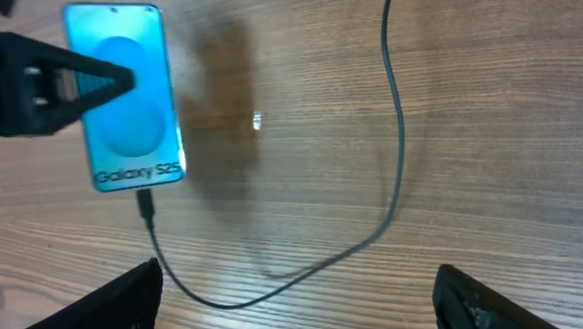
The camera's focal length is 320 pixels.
- depth reading for the surface at [480, 112] (millimeters): 253
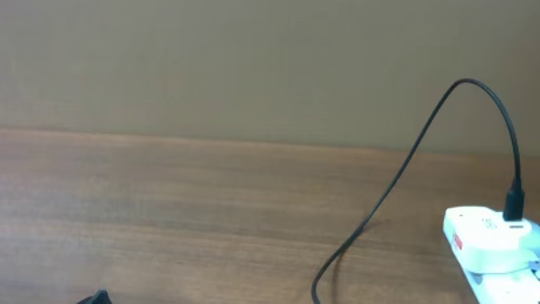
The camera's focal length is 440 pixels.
- depth reading for the surface at [479, 156] (millimeters): 587
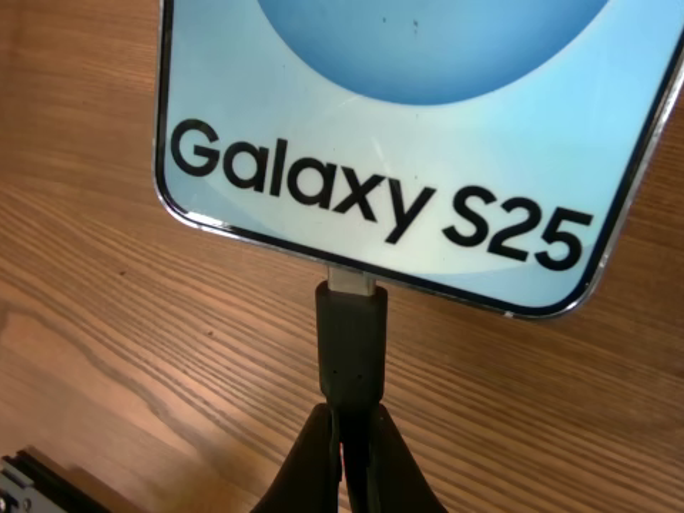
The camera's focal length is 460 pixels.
- depth reading for the surface at [260, 284] (millimeters): 343
